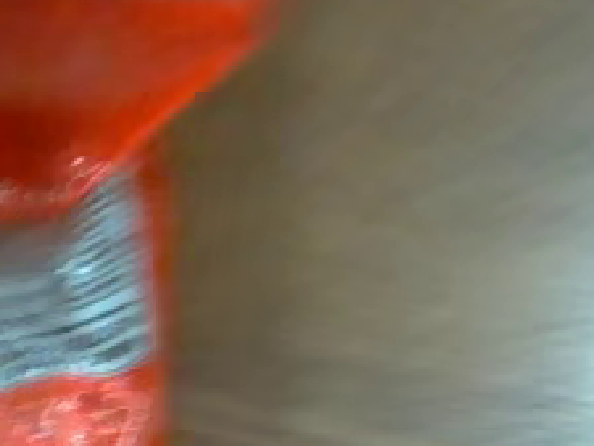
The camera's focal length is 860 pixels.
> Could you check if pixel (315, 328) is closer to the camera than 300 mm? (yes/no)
Yes.
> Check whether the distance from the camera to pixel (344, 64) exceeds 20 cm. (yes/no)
No.
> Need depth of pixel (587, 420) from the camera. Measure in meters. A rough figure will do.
0.14 m.
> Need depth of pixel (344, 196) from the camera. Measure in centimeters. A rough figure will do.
12 cm.
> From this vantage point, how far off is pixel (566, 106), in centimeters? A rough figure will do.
11 cm.
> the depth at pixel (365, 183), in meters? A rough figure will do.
0.12 m.
